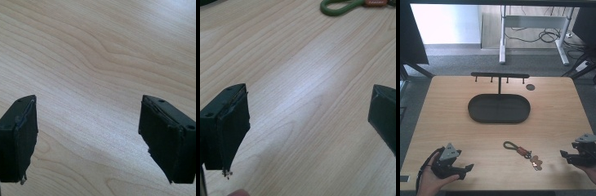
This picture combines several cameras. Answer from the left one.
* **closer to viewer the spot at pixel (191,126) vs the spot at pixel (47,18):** spot at pixel (191,126)
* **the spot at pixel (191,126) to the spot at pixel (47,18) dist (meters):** 0.199
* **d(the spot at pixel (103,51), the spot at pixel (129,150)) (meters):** 0.105
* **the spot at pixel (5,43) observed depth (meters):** 0.194
